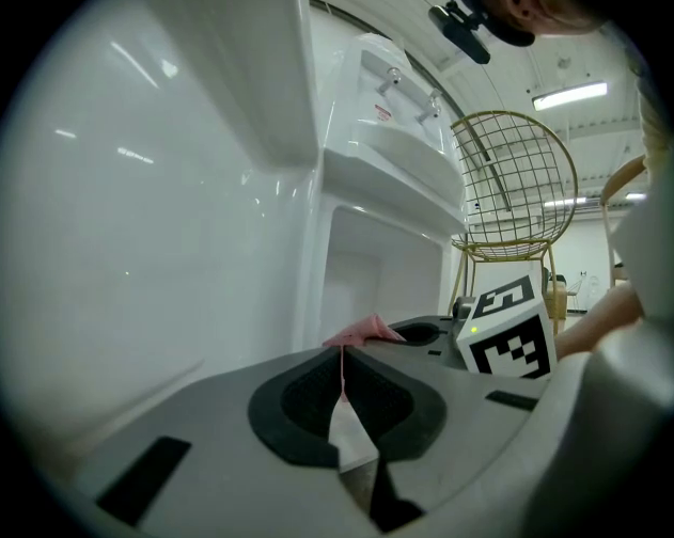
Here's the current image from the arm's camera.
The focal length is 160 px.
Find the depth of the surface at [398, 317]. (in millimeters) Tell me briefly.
The surface at [398, 317] is at a depth of 340 millimeters.

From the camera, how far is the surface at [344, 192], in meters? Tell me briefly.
The distance between the lens and the surface at [344, 192] is 0.177 meters.

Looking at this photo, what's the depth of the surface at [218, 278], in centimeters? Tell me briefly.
From the lens, the surface at [218, 278] is about 7.3 centimeters away.

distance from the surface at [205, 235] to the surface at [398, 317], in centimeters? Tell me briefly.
The distance separating the surface at [205, 235] and the surface at [398, 317] is roughly 36.4 centimeters.

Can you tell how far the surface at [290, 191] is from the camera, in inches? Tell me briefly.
Looking through the camera, the surface at [290, 191] is about 4.5 inches away.

